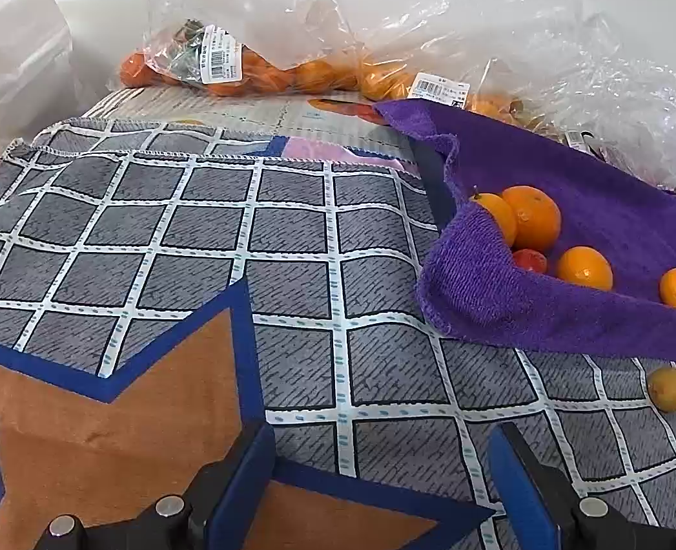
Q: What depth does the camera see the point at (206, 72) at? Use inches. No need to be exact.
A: 11 inches
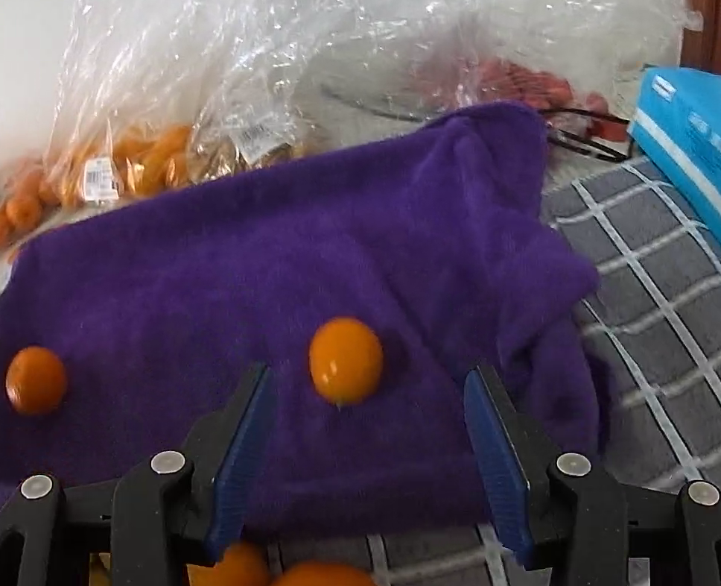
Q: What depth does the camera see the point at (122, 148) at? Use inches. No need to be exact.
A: 13 inches
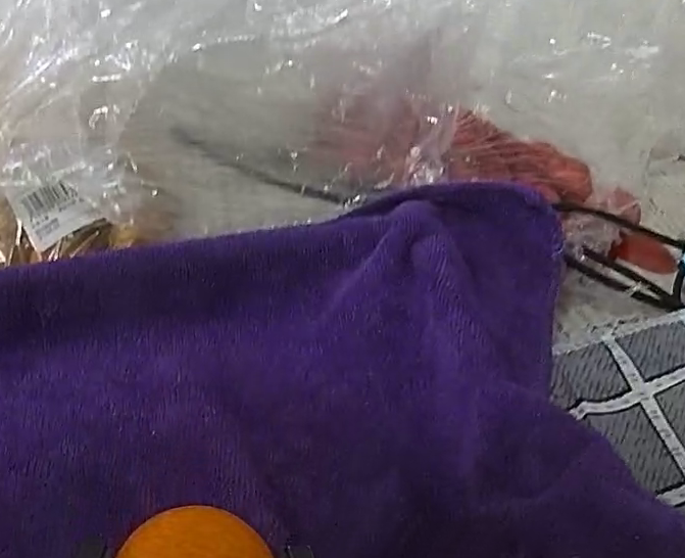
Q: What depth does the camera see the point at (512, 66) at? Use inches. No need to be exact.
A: 12 inches
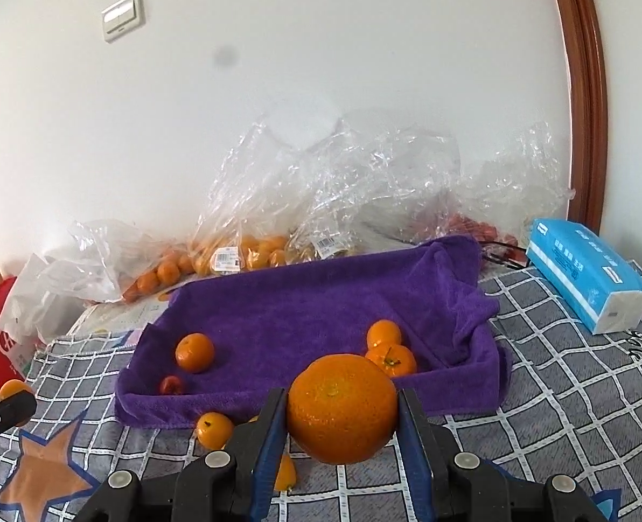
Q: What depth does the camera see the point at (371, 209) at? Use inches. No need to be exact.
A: 16 inches
